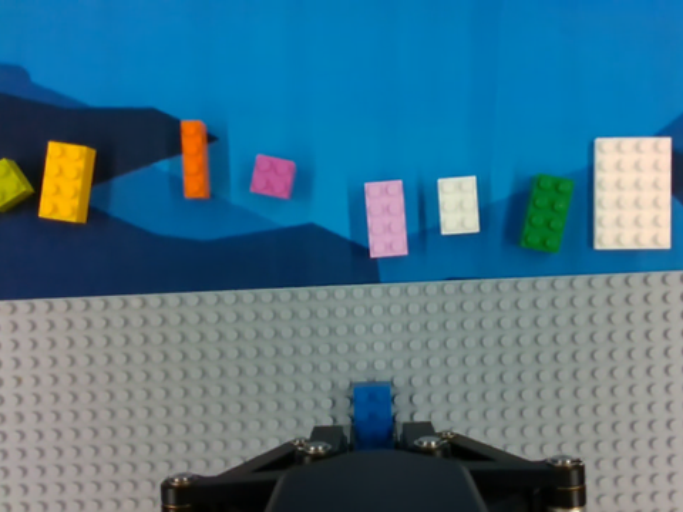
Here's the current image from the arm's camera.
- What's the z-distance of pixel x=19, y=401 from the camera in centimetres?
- approximately 29.2 cm
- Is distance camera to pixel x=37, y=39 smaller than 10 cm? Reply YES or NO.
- NO
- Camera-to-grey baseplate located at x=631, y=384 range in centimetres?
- approximately 27.7 cm
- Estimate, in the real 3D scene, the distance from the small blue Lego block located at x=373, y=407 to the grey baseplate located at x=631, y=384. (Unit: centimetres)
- approximately 11.5 cm
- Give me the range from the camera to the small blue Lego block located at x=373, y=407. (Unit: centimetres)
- approximately 26.6 cm
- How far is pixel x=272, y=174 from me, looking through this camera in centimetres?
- approximately 27.5 cm
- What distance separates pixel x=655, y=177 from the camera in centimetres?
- approximately 27.3 cm
